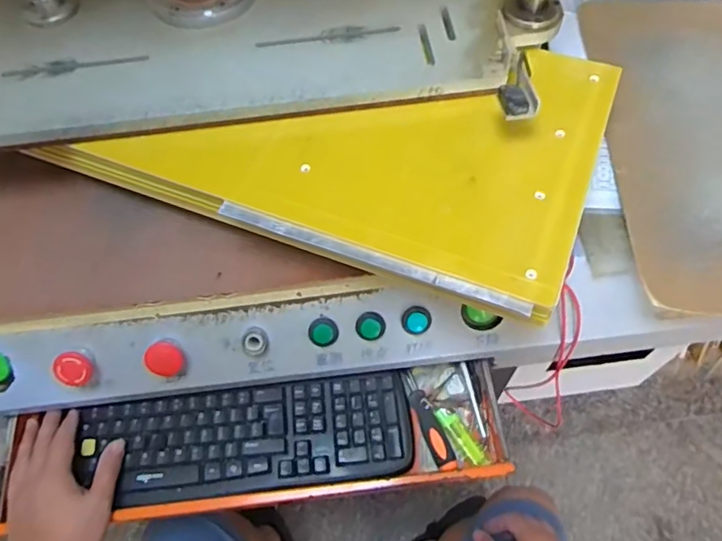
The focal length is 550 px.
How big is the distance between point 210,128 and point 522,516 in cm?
57.7

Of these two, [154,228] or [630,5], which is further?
[630,5]

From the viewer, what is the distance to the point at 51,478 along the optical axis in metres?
0.56

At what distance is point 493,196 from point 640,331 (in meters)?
0.25

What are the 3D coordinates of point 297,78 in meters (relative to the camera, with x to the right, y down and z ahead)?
(-0.065, -0.196, 0.565)

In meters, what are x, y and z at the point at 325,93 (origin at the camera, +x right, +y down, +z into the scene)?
(-0.036, -0.180, 0.559)

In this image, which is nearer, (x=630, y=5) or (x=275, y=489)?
(x=275, y=489)

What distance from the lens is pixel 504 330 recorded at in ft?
2.02

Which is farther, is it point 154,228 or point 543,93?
point 154,228

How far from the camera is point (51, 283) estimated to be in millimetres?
607

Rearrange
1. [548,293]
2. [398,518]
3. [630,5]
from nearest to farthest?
[548,293] → [630,5] → [398,518]

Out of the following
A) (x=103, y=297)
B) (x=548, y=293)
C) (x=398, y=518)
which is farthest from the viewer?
(x=398, y=518)

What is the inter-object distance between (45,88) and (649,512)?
1.43 metres

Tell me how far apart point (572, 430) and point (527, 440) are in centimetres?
11.9

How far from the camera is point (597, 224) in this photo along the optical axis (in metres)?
0.61

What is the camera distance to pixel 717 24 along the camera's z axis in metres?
0.71

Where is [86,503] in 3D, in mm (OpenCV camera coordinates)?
(-280, 237, 563)

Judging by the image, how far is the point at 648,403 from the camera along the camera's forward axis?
1.39 meters

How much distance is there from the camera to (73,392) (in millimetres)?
624

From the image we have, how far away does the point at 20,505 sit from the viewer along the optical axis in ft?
1.85

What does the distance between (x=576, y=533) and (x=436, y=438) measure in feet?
2.76

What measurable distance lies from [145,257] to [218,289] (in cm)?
10.0

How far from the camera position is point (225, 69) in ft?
1.90
